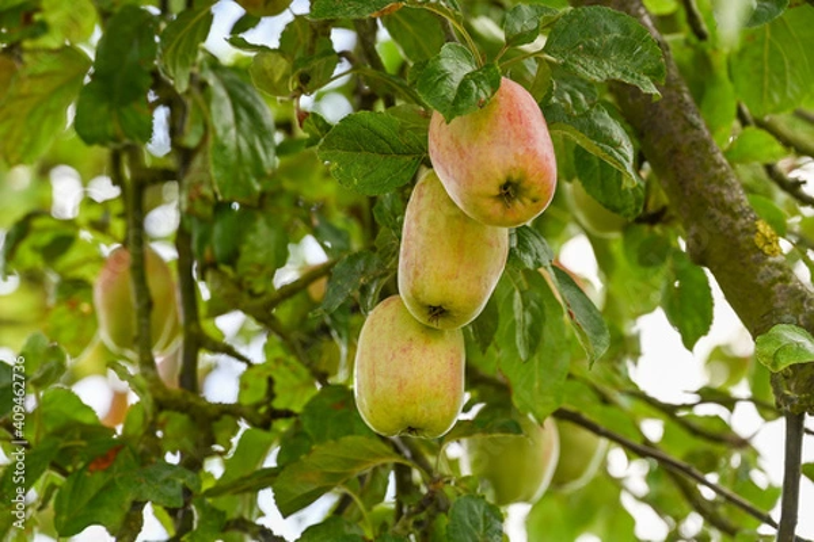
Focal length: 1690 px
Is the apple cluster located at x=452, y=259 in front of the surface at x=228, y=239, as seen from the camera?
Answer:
yes
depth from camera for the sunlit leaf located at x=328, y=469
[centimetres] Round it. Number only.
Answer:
98
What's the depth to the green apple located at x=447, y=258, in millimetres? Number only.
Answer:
814
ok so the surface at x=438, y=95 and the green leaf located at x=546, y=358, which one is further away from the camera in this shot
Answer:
green leaf located at x=546, y=358
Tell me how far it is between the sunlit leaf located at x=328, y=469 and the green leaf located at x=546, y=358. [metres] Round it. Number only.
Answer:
0.16
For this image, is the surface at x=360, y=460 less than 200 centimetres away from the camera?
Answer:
yes
